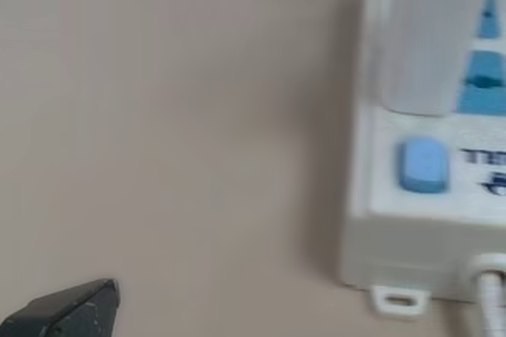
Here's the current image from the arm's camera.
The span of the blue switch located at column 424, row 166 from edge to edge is 14 millimeters.
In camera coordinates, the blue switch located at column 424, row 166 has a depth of 163 millimeters.
